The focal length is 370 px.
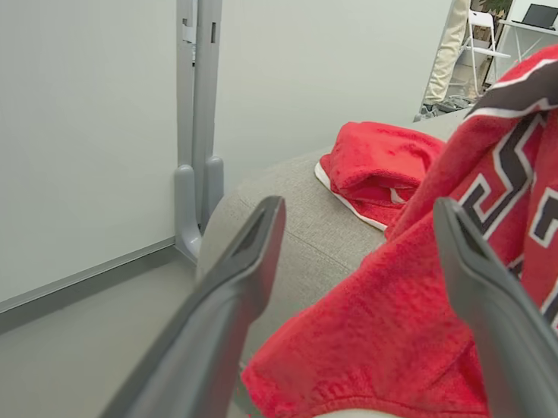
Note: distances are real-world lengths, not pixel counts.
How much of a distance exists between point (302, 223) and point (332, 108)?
647 mm

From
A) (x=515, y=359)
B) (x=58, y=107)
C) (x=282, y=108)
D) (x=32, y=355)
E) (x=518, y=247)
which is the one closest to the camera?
(x=515, y=359)

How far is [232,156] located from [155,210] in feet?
0.640

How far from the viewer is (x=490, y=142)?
0.116m

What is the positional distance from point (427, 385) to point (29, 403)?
0.632 metres

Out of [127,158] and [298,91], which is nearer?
[127,158]

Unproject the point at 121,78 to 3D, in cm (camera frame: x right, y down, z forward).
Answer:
(-23.9, -20.3, 60.8)

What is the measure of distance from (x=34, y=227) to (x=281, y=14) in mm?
580

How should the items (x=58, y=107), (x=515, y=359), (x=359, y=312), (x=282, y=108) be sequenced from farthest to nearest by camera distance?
(x=282, y=108)
(x=58, y=107)
(x=359, y=312)
(x=515, y=359)

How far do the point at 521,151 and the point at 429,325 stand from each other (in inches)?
2.96

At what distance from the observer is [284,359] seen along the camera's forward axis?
0.182 meters

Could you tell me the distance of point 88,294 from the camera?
2.523 ft

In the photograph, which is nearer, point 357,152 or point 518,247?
point 518,247

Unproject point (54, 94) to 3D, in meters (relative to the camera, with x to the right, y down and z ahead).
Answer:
(-0.307, -0.160, 0.557)

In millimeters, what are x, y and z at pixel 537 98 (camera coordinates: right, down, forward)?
(80, -34, 100)

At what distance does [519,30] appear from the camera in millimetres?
3187

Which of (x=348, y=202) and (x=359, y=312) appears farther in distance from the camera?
(x=348, y=202)

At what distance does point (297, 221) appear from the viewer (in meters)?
0.450

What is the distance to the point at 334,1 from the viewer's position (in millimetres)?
824

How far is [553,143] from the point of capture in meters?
0.103

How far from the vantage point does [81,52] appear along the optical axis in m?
0.555

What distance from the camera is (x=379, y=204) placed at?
43.4cm

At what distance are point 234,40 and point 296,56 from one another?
173mm
